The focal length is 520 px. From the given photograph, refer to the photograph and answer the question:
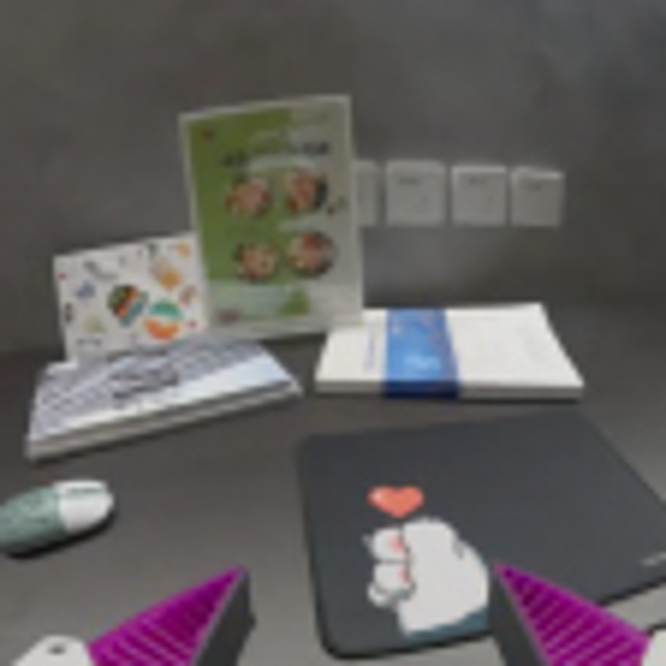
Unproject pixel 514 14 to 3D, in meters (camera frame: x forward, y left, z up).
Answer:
(0.661, -0.272, 0.502)

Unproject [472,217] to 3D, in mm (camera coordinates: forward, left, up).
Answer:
(763, -211, 180)

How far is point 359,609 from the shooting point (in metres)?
0.29

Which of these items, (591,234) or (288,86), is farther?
(591,234)

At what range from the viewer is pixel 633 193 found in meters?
0.78

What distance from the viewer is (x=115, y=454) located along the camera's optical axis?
465 millimetres

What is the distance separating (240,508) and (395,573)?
141mm

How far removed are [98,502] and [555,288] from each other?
0.76 metres

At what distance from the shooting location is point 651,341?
0.70 meters

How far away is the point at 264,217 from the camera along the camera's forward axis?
0.65 m

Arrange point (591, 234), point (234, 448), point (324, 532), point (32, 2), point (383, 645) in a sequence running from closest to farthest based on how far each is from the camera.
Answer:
point (383, 645), point (324, 532), point (234, 448), point (32, 2), point (591, 234)

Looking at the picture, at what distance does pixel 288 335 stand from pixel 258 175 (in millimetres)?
232

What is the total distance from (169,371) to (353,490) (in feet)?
1.01

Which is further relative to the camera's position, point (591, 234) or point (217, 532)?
point (591, 234)

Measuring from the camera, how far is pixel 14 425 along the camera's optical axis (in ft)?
1.69

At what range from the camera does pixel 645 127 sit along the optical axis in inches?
29.35

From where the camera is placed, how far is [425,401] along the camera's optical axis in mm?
554

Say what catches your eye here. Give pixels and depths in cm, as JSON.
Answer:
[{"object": "mouse", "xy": [56, 514], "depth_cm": 34.4}]
